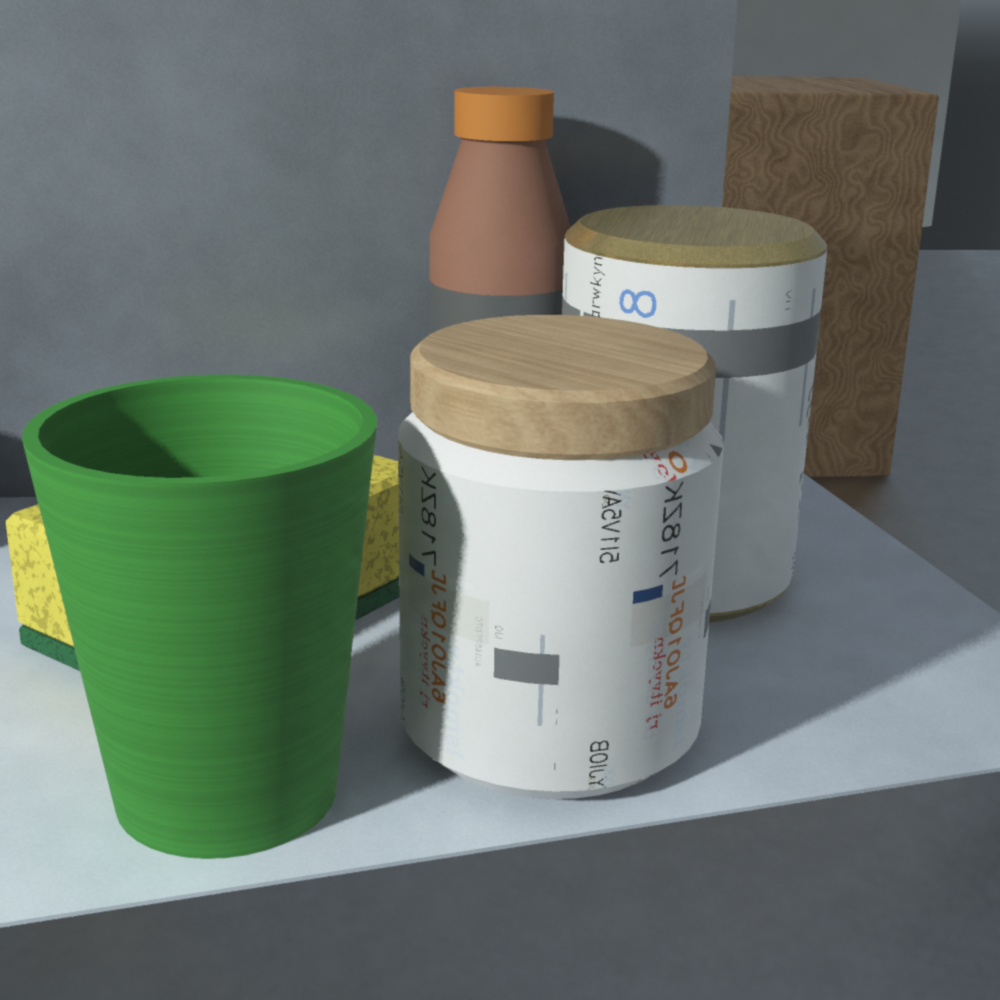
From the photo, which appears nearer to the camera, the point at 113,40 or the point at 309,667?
the point at 309,667

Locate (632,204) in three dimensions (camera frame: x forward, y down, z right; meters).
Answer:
(0.465, -0.100, 0.045)

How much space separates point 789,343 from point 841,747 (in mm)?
110

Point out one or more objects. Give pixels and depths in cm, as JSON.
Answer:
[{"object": "cup", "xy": [210, 595], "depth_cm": 26.1}]

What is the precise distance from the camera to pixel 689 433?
292 millimetres

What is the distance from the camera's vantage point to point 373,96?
0.444 m

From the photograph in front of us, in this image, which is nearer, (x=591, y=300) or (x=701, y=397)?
(x=701, y=397)

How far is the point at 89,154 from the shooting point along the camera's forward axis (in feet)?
1.454

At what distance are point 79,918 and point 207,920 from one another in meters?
0.140

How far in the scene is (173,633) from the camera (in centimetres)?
26.4

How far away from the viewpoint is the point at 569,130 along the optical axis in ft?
1.489

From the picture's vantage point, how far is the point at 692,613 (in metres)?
0.308

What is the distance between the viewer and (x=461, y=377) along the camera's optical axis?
11.25 inches

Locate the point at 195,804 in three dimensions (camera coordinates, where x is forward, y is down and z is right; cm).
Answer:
(28.4, 6.3, -6.3)

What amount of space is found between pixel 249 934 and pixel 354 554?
130.7 cm

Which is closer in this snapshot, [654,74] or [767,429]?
[767,429]

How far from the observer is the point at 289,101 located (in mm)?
443

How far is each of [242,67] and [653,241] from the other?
159mm
